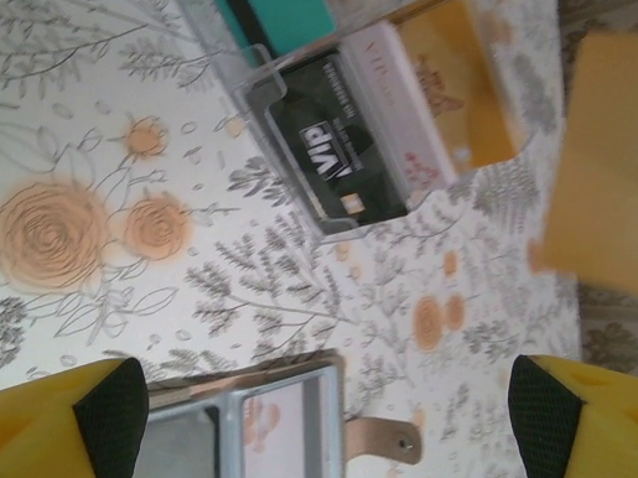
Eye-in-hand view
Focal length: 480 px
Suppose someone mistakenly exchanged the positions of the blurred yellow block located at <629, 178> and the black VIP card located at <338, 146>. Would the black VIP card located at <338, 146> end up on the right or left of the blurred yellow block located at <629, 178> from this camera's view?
right
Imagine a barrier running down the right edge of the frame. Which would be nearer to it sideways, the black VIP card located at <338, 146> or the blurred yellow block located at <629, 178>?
the blurred yellow block
